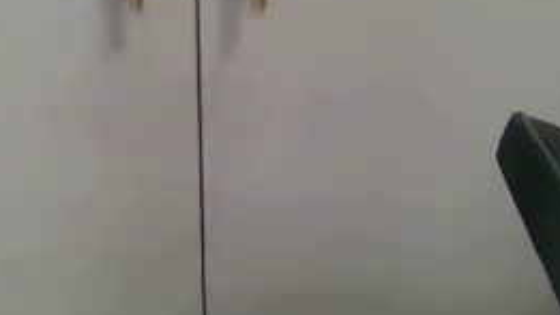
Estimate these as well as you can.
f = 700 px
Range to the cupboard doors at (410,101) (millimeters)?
510

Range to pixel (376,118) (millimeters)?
515

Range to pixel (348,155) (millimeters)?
532

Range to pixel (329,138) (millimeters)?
520

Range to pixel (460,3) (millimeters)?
467

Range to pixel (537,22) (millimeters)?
484

